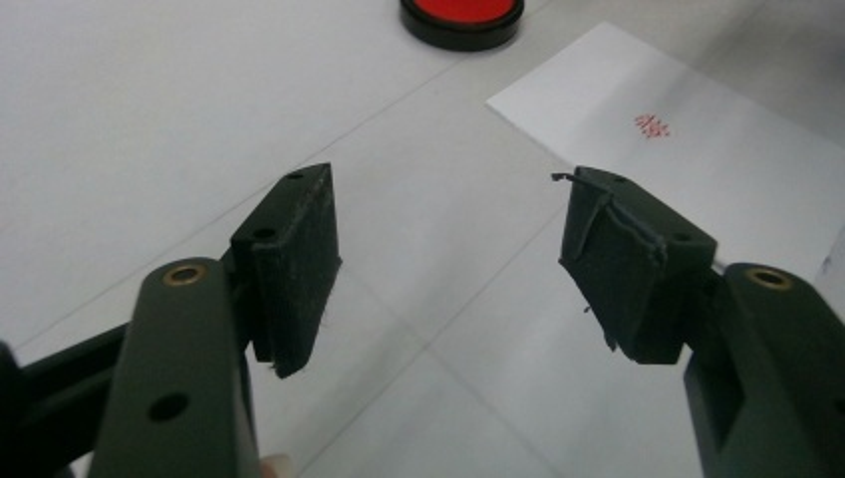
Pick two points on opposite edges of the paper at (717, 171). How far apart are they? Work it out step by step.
Real size ≈ 15.1 cm
Edge pixels: (531, 72), (835, 234)
Size in pixels = √((835 − 531)² + (234 − 72)²) = 344 px
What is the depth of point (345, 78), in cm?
21.4
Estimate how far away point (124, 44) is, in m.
0.217
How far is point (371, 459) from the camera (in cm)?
12.7
